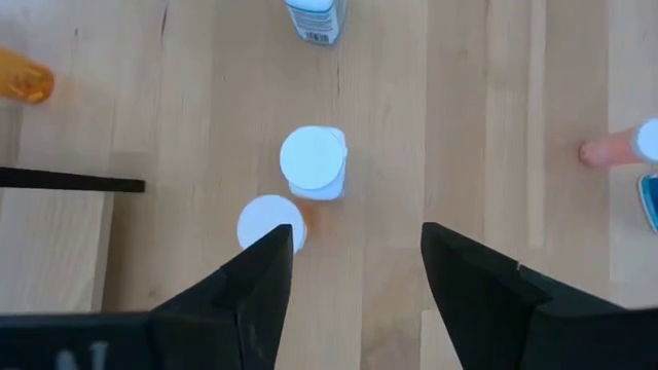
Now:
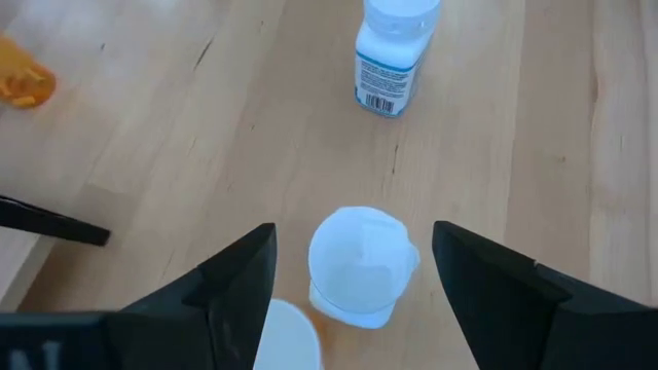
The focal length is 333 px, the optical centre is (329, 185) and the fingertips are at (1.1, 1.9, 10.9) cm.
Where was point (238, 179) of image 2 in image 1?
[223, 123]
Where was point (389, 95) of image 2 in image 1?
[321, 30]
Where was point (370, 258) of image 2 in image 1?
[317, 158]
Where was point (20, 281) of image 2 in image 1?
[103, 228]
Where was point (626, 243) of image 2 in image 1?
[511, 108]
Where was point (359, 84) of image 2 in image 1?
[297, 25]
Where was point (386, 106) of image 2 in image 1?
[322, 38]
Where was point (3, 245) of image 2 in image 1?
[83, 205]
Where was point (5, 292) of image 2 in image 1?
[98, 240]
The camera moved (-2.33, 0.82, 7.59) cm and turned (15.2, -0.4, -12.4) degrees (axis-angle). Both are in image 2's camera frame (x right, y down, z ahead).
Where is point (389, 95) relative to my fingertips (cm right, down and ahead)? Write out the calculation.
Match in image 1: (321, 30)
Lens distortion: small
Without the rotation = (321, 30) rotated by (-15.2, 0.4, 12.4) degrees = (346, 129)
Parallax in x = 346 − 389 = -43 px
Pixels from centre = 346 − 329 = 17 px
Depth = (focal length × move right − pixels from centre × move ahead) / parallax = (333 × (-2.33) − 17 × 7.59) / (-43) = (-775.89 − 129.03) / (-43) = -904.92 / (-43) = 21.0 cm
Right of the camera = (x − centre x) × depth / focal length = (389 − 329) × 21.0 / 333 = 3.8 cm
Down from the camera = (y − centre y) × depth / focal length = (95 − 185) × 21.0 / 333 = -5.7 cm
Offset = (right, down, depth) − fingertips = (3.8, -5.7, 21.0) − (1.1, 1.9, 10.9) = (2.7, -7.6, 10.1) cm
Would closing now pinch that exact spot? no
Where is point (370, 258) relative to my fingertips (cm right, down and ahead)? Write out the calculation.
Match in image 1: (317, 158)
Lens distortion: small
Without the rotation = (317, 158) rotated by (-15.2, 0.4, 12.4) degrees = (316, 245)
Parallax in x = 316 − 370 = -54 px
Pixels from centre = 316 − 329 = -13 px
Depth = (focal length × move right − pixels from centre × move ahead) / parallax = (333 × (-2.33) − (-13) × 7.59) / (-54) = (-775.89 − (-98.67)) / (-54) = -677.22 / (-54) = 12.5 cm
Right of the camera = (x − centre x) × depth / focal length = (370 − 329) × 12.5 / 333 = 1.5 cm
Down from the camera = (y − centre y) × depth / focal length = (258 − 185) × 12.5 / 333 = 2.7 cm
Offset = (right, down, depth) − fingertips = (1.5, 2.7, 12.5) − (1.1, 1.9, 10.9) = (0.4, 0.8, 1.6) cm
Would closing now pinch that exact spot? maybe
